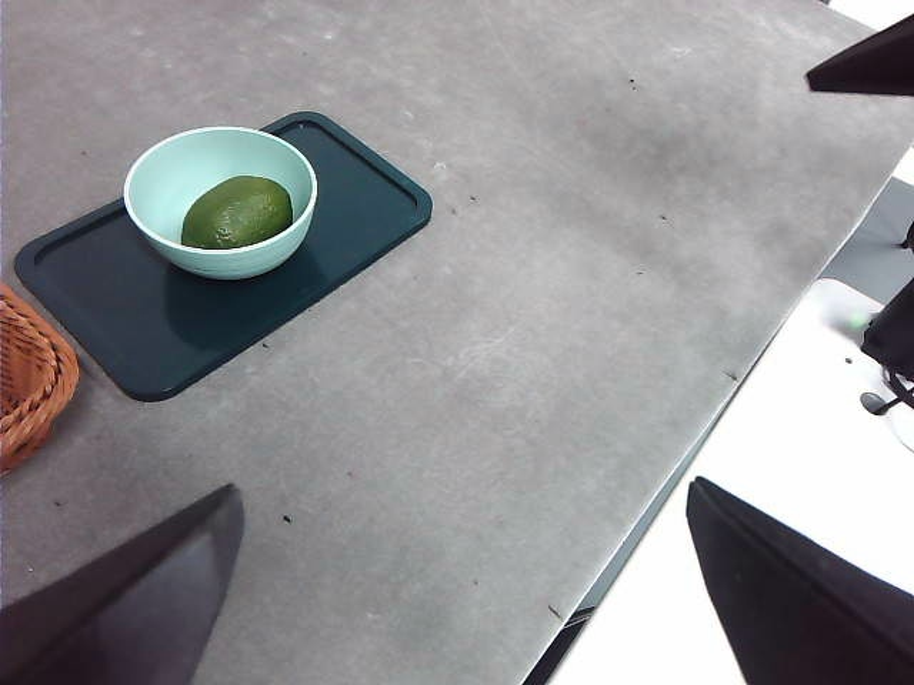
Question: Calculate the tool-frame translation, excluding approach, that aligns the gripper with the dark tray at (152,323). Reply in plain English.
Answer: The in-plane displacement from the gripper axis to the dark tray at (152,323) amounts to 211 mm left and 68 mm down.

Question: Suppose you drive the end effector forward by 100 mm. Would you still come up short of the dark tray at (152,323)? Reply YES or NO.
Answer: YES

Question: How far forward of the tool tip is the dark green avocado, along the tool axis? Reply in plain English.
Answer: That'd be 331 mm.

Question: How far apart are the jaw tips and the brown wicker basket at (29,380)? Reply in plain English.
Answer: 349 mm in a straight line.

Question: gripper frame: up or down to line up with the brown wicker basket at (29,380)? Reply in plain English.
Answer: To aim directly at the brown wicker basket at (29,380), the end effector must shift, in its own frame, down.

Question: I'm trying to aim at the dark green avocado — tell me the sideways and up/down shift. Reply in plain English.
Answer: Move the gripper 153 mm left and 2 mm up.

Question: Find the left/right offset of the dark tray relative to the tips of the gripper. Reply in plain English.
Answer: Best guess: 211 mm left.

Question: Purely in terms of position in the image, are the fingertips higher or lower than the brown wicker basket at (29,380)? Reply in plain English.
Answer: The fingertips are lower in the image.

